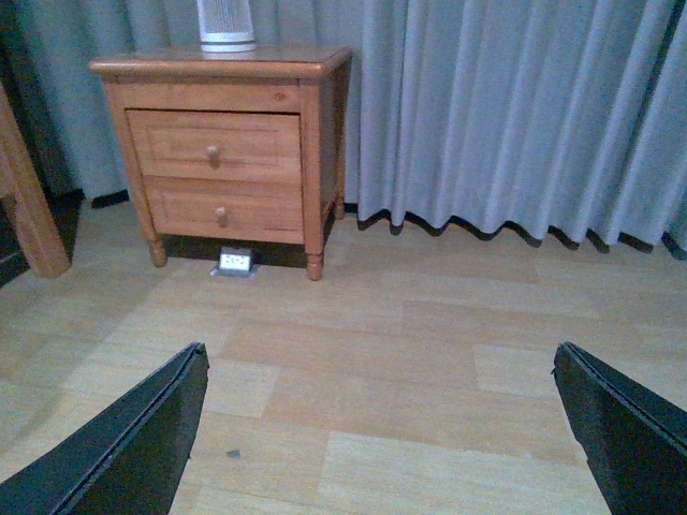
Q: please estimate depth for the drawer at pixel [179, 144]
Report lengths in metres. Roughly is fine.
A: That's 0.91 metres.
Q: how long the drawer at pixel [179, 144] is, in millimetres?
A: 368 millimetres, roughly.
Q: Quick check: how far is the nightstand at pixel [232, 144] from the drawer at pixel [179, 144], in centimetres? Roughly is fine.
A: Just about 12 centimetres.
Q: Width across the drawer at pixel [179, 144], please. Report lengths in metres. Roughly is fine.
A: I'd put it at 0.14 metres.
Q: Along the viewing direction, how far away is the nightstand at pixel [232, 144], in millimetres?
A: Depth: 897 millimetres.
